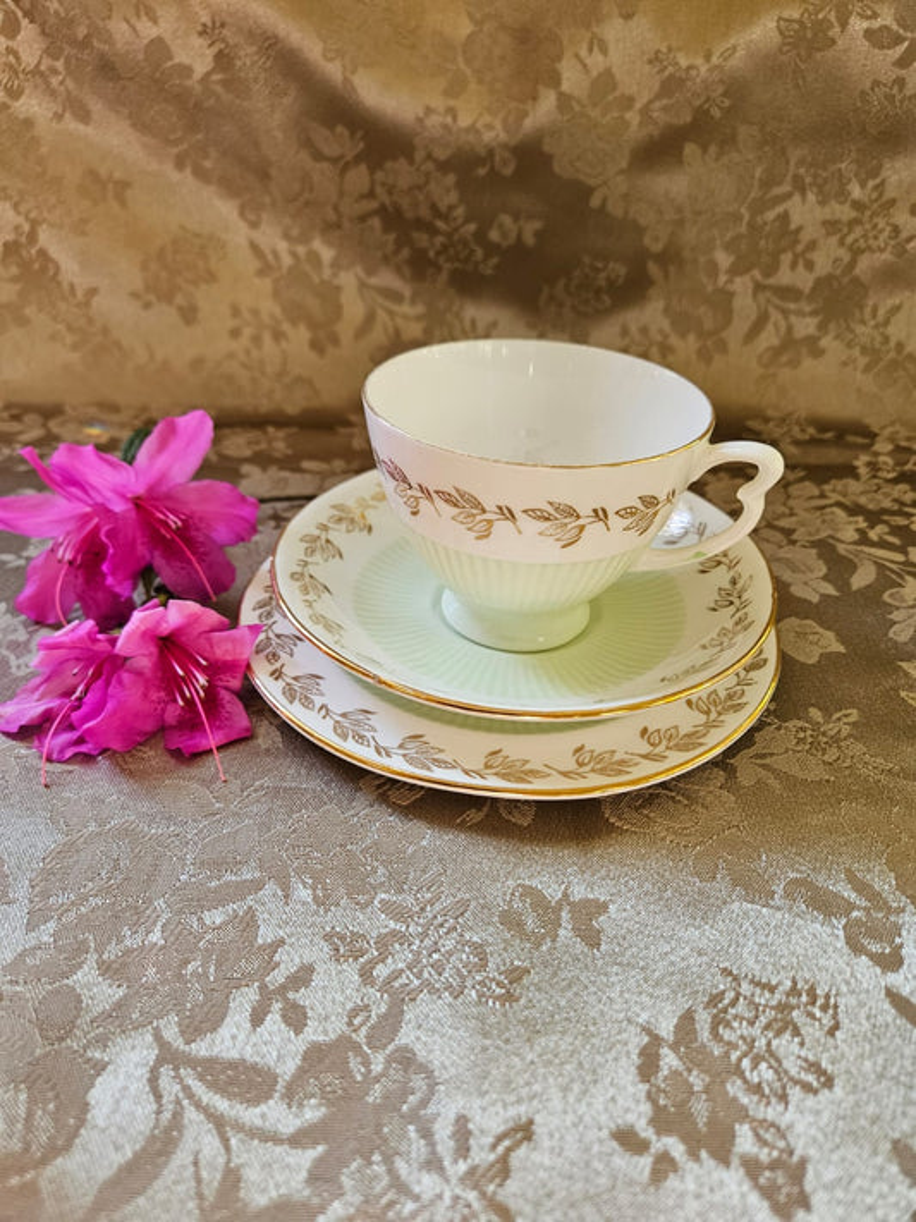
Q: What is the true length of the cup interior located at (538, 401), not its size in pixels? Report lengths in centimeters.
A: That's around 10.7 cm.
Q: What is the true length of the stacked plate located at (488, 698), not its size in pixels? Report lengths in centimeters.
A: That's around 14.5 cm.
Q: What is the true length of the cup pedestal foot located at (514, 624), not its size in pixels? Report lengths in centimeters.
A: That's around 3.9 cm.
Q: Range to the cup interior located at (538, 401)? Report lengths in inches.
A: Around 18.7 in.
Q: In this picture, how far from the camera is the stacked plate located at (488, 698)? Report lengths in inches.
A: The camera is 15.4 in from the stacked plate located at (488, 698).
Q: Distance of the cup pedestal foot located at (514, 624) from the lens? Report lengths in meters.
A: Looks like 0.425 m.
